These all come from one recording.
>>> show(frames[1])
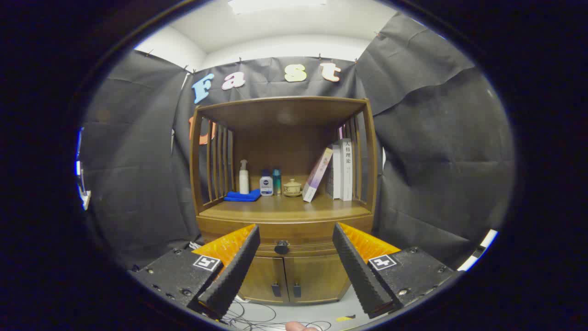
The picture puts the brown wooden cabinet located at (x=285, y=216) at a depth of 39 cm.
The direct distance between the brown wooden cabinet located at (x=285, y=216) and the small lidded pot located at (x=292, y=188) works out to 24 cm.
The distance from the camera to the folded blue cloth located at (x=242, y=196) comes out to 56 cm.
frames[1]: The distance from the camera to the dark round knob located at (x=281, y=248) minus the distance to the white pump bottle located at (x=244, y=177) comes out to -33 cm.
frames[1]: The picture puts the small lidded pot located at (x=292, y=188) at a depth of 63 cm.
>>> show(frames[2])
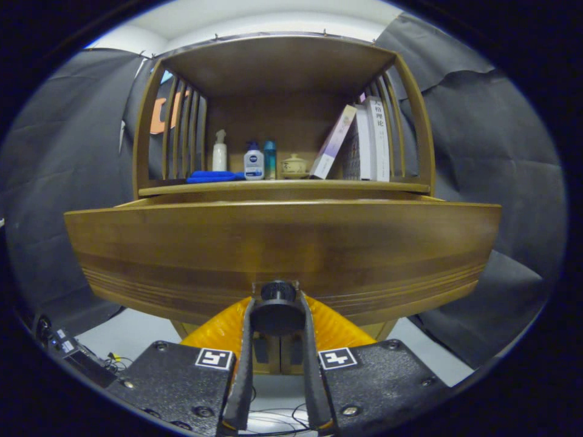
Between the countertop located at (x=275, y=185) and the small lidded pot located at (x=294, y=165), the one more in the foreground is the countertop.
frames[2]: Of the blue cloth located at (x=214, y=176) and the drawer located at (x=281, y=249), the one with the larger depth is the blue cloth.
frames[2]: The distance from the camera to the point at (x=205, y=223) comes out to 13 cm.
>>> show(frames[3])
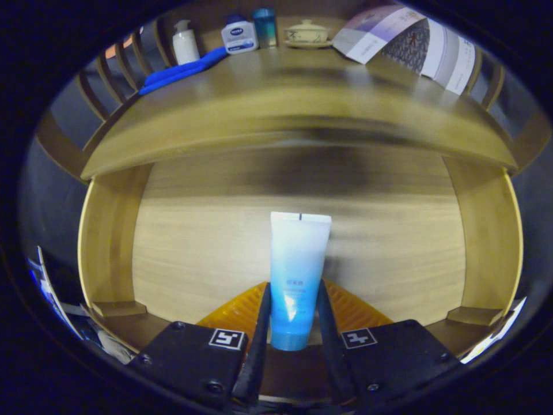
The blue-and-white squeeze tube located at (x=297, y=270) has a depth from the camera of 11 cm.
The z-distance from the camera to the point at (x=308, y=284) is 11 cm.
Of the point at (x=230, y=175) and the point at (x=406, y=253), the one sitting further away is the point at (x=230, y=175).
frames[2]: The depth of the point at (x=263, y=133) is 57 cm.
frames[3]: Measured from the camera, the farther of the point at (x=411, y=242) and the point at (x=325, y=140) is the point at (x=411, y=242).
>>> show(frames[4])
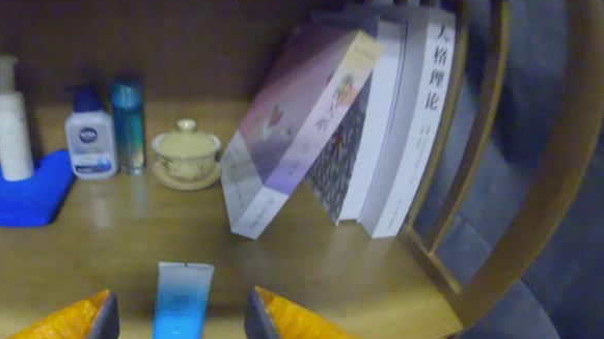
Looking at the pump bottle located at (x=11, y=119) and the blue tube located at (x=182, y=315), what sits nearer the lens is the blue tube.
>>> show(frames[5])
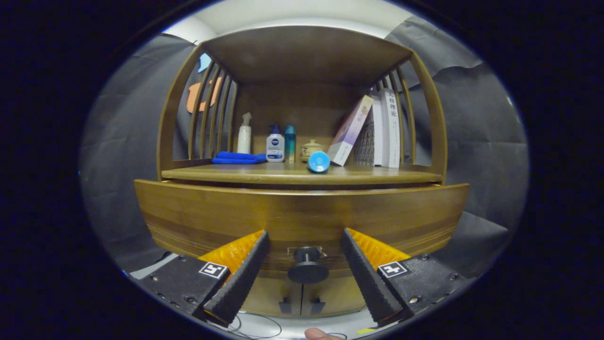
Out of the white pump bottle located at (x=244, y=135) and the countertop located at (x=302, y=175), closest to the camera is the countertop.
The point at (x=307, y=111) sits 51 cm from the camera.
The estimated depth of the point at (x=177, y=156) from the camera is 73 cm.
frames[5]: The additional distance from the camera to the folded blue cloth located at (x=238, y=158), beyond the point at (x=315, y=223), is 23 cm.
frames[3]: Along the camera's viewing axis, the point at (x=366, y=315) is 7 cm out.
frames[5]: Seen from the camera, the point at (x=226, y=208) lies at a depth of 14 cm.
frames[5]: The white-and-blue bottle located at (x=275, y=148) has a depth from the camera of 48 cm.
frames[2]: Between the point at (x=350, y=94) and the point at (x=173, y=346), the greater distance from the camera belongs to the point at (x=350, y=94).
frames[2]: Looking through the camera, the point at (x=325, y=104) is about 55 cm away.
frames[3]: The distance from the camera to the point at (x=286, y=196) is 19 cm.
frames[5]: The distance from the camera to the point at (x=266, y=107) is 50 cm.
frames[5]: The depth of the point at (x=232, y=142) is 50 cm.
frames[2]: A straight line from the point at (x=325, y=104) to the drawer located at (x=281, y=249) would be 64 cm long.
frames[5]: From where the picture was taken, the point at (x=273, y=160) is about 48 cm away.
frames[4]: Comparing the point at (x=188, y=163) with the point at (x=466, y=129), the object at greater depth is the point at (x=188, y=163).
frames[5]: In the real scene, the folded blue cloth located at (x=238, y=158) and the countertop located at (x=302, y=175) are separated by 27 cm, point to point.
